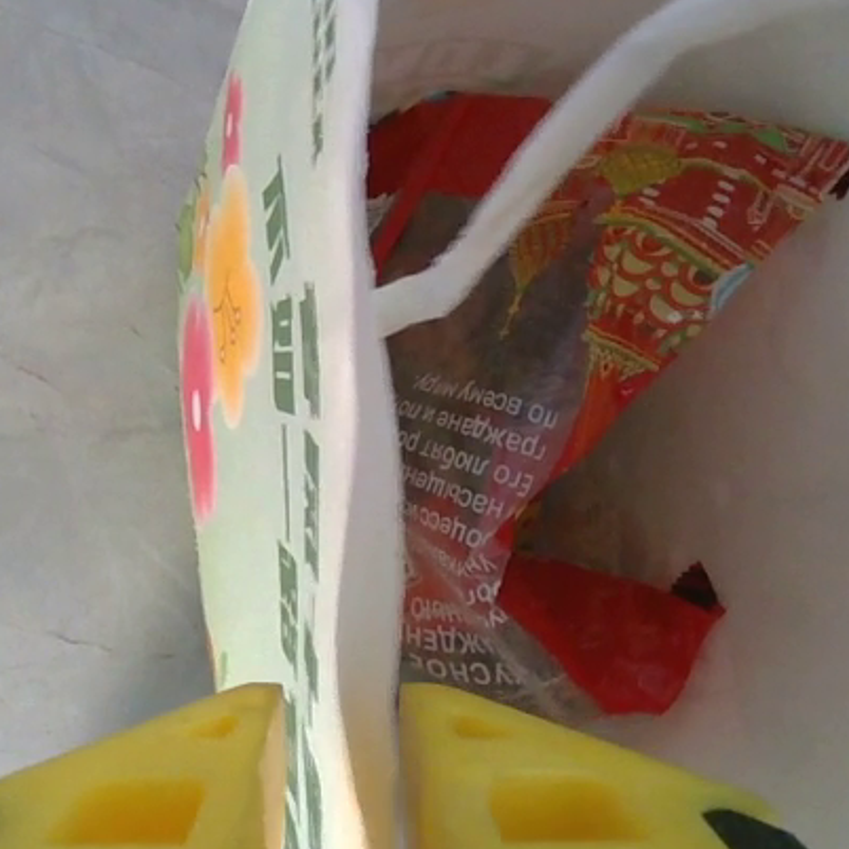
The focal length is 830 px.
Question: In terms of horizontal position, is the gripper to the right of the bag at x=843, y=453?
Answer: No.

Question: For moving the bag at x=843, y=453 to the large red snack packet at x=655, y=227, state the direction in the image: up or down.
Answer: up

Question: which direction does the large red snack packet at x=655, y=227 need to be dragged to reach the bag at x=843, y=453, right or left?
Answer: right

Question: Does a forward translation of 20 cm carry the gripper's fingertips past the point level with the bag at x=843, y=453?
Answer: Yes.

